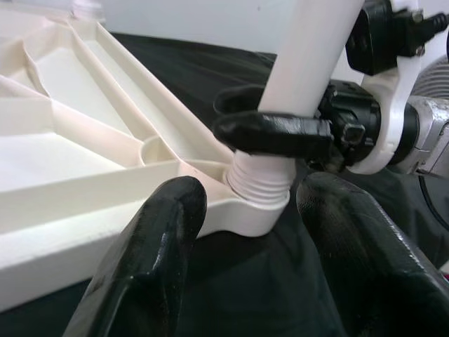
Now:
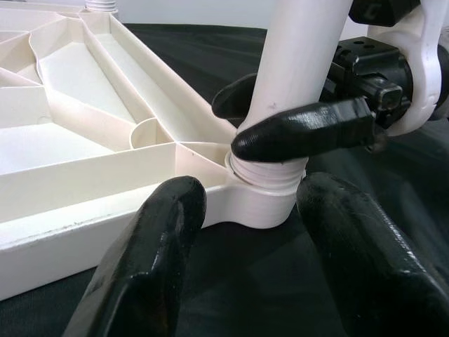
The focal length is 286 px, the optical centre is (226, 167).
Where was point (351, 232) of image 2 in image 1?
on the gripper
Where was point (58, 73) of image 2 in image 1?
[51, 81]
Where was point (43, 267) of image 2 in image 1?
[72, 270]
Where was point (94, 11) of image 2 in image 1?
[81, 18]
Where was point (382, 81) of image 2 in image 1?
[352, 118]
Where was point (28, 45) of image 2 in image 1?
[23, 52]
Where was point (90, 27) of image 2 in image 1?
[77, 33]
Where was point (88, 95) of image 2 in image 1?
[84, 105]
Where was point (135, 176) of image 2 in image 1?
[142, 189]
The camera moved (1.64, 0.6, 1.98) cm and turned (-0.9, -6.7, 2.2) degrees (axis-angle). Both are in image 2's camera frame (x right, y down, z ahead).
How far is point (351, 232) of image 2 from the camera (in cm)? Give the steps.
In image 1: it moves with the camera, so can't triangulate
Estimated depth: about 6.6 cm
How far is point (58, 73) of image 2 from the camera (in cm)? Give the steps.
In image 1: (51, 81)
Lens distortion: small
Corrected for the turn = (51, 81) rotated by (0.9, 6.7, -2.2) degrees = (90, 87)
Shift in x = 90 - 58 = 32 px
Pixels from centre = 90 - 226 = -136 px
Depth = (focal length * move right - pixels from centre * move ahead) / shift = (286 * 1.64 - (-136) * 1.98) / 32 = (469.04 - (-269.28)) / 32 = 738.32 / 32 = 23.1 cm
